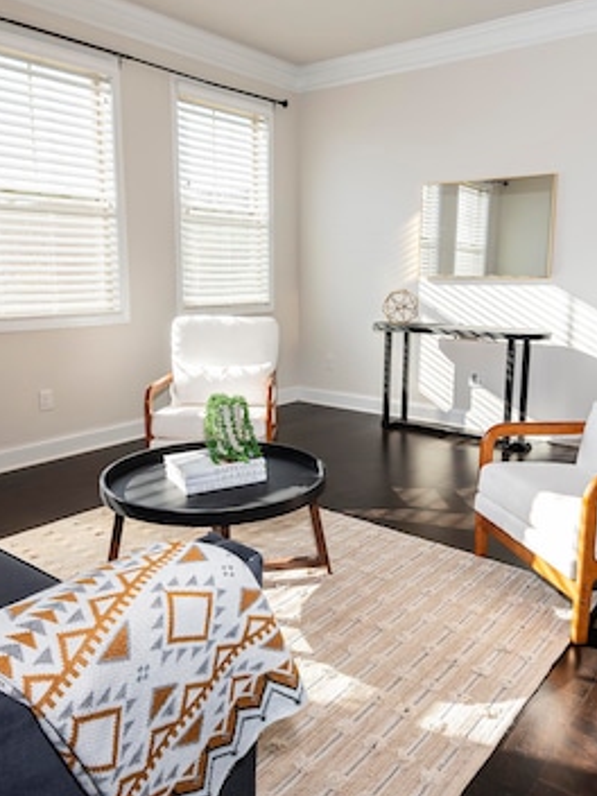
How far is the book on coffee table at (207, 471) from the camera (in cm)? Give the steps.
Edge pixels: (165, 477), (265, 459)
Physical size ≈ 37.5 cm
Size in the image = sqrt((265 - 165)^2 + (477 - 459)^2) = 102 px
Focal length ≈ 650 px
Distance = focal length * physical size / size in the image = 650 * 37.5 / 102 = 239.0 cm
